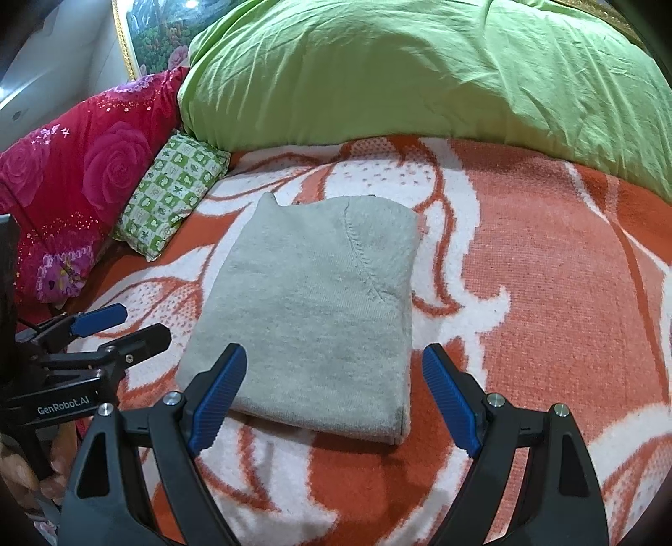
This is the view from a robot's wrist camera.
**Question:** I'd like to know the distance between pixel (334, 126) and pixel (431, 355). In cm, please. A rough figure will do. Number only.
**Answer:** 45

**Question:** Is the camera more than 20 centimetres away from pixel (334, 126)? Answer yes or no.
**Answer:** yes

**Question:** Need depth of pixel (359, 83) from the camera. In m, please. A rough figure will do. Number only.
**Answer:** 0.34

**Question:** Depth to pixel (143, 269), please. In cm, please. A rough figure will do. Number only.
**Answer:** 47

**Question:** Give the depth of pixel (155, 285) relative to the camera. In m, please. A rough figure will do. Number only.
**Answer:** 0.42

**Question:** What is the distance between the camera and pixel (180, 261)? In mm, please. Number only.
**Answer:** 441

